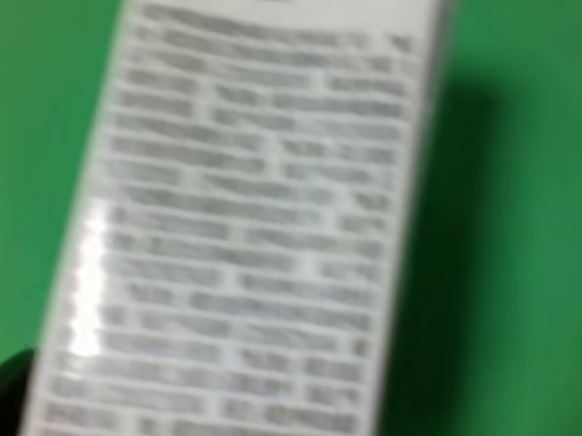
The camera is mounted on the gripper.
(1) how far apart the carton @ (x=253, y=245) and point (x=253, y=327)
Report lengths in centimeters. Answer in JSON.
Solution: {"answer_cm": 1.0}
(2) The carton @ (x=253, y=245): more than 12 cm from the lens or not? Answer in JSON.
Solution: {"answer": false}
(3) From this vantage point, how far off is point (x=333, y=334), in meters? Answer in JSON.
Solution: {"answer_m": 0.078}
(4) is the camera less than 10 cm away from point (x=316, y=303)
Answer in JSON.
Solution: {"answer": true}
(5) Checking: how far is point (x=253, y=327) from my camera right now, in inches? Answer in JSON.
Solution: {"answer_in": 3.1}
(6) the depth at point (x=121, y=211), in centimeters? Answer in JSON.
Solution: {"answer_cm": 8.2}
